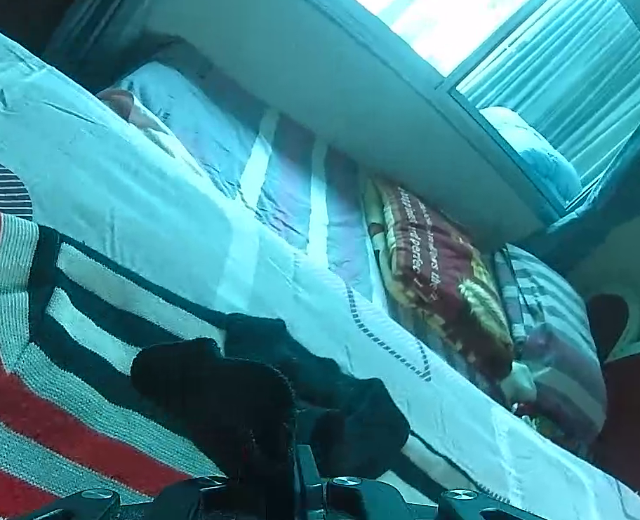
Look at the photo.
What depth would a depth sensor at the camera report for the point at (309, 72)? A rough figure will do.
I'd estimate 1.7 m.
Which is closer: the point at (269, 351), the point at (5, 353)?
That's the point at (5, 353).
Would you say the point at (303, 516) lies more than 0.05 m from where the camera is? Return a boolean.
True
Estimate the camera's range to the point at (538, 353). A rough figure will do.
Estimated at 1.5 m.
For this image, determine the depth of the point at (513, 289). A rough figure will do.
The camera is 1.7 m from the point at (513, 289).
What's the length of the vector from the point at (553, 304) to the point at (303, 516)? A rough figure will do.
That's roughly 1.7 m.
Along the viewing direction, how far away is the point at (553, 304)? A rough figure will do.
Approximately 1.6 m.
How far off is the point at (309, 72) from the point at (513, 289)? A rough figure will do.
~1.0 m
